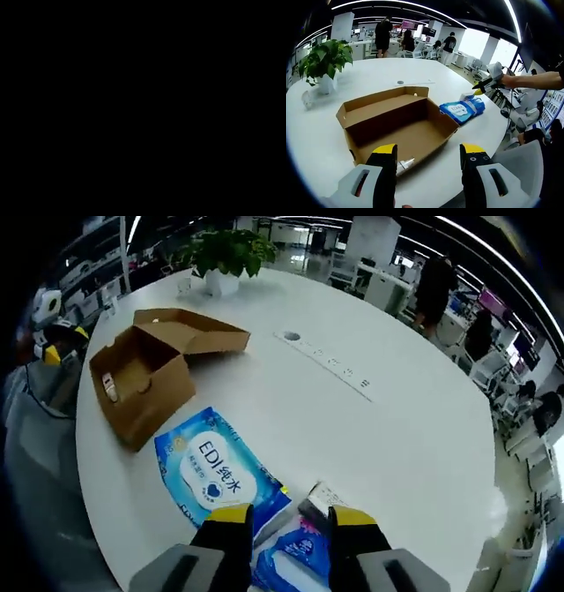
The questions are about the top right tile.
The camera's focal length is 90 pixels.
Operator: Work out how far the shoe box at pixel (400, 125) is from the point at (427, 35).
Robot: 4.07 m.
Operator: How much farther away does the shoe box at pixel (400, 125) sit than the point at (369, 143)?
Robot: 0.08 m.
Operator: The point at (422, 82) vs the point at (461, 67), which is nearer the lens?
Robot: The point at (422, 82).
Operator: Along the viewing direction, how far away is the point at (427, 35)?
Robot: 3.16 m.
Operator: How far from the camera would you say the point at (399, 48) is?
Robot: 2.64 m.
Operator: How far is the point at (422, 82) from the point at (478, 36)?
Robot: 5.60 m.
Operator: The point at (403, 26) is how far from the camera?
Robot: 2.35 m.
